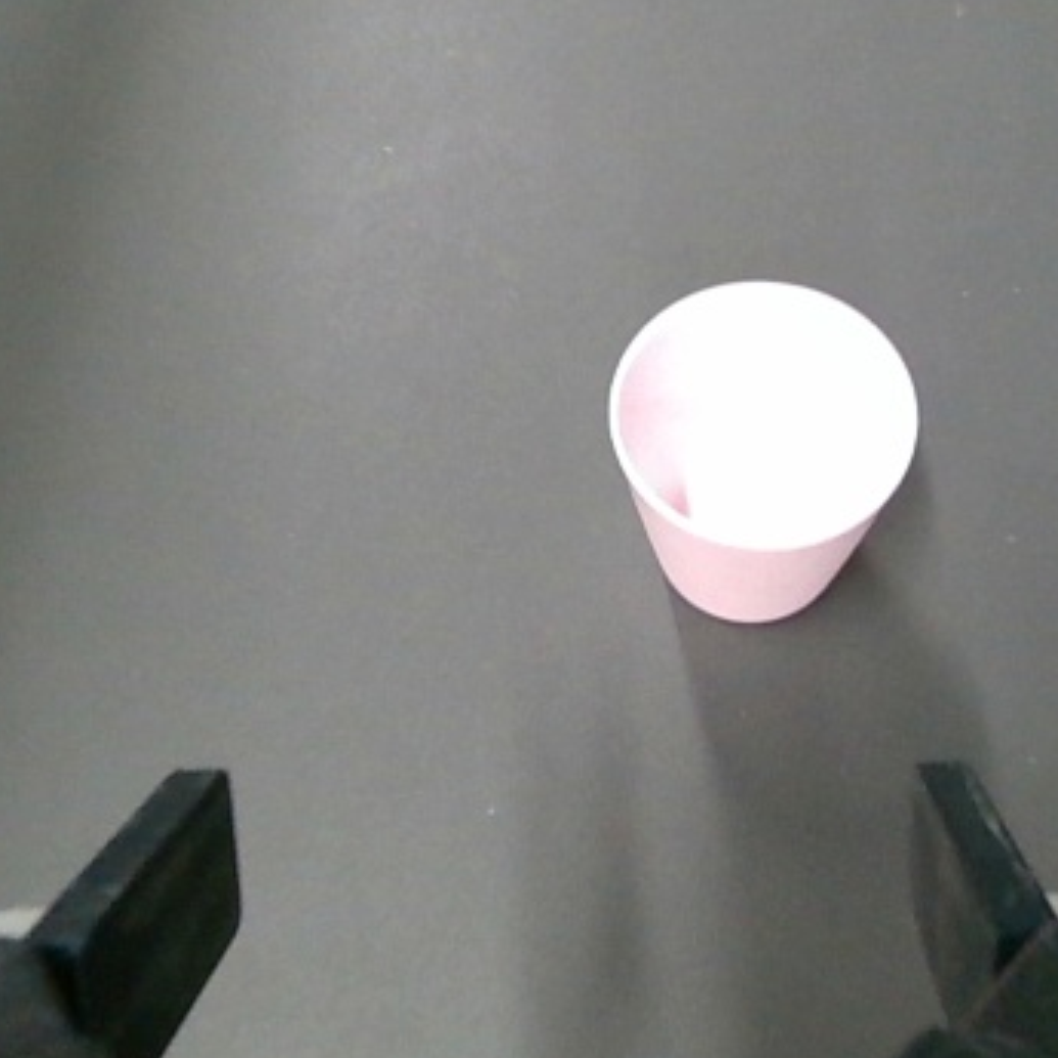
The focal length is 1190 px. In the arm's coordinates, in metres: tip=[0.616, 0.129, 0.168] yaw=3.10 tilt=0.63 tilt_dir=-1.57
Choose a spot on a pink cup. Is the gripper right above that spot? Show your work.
Pink cup: pixel (777, 486)
Where the gripper would land: (642, 969)
Error right in the image ≈ 0.043 m
Error up in the image ≈ 0.135 m
Image right, in the arm's axes = (cos(yaw), sin(yaw)) = (cos(3.10), sin(3.10)) = (-0.999, 0.042)
Image up, in the arm's axes = (-sin(yaw), cos(yaw)) = (-0.042, -0.999)
Move = error right × image right + error up × image up = 0.043 × (-0.999, 0.042) + 0.135 × (-0.042, -0.999) = (-0.049, -0.133) m
Goal = tip + move = (0.616, 0.129) + (-0.049, -0.133) = (0.567, -0.004) m
Length of the move = √((-0.049)² + (-0.133)²) = 0.142 m
Lined up (within 0.02 m)? 0.142 ≥ 0.02, so no
